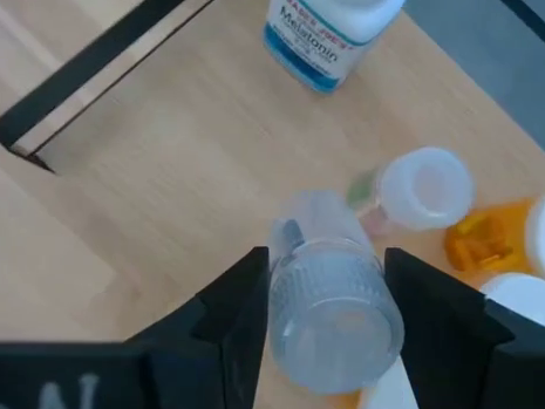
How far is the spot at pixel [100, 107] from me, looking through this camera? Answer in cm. 18.7 centimetres.
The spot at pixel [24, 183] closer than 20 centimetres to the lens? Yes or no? No.
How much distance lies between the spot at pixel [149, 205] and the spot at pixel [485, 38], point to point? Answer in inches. 58.6 inches.
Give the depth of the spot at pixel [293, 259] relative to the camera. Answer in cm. 9.8 centimetres.
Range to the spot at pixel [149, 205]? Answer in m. 0.185 metres.
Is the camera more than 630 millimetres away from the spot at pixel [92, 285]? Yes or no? No.
